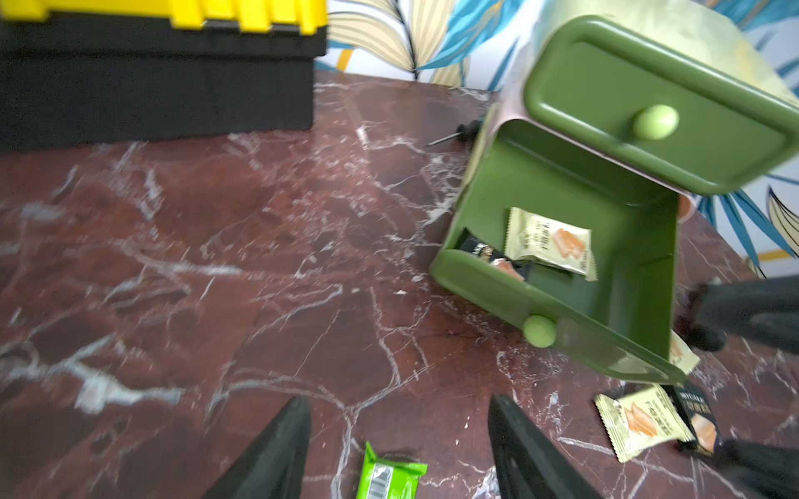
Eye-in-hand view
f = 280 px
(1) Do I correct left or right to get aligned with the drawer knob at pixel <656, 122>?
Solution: right
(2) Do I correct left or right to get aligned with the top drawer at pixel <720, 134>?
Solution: right
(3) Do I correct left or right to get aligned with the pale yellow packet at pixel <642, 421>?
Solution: right
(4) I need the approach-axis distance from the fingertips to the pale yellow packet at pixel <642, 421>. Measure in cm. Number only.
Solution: 11.2
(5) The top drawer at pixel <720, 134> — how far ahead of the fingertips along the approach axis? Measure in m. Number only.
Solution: 0.162
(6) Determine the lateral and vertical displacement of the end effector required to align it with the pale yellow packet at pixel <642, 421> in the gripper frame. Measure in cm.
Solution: 24.2 right and 18.1 down
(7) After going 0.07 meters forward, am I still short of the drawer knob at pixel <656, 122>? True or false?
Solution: true
